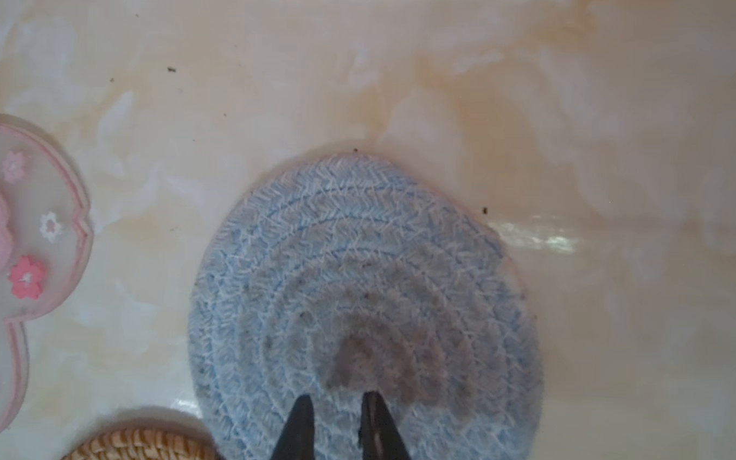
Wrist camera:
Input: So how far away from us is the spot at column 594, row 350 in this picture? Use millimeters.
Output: 108
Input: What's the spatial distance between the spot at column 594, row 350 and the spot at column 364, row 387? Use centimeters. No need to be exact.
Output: 6
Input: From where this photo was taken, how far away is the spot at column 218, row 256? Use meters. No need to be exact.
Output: 0.11
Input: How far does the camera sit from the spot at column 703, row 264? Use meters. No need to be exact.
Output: 0.10
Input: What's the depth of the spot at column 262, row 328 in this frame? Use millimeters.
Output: 113
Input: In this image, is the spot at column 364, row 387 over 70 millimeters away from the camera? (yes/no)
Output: yes
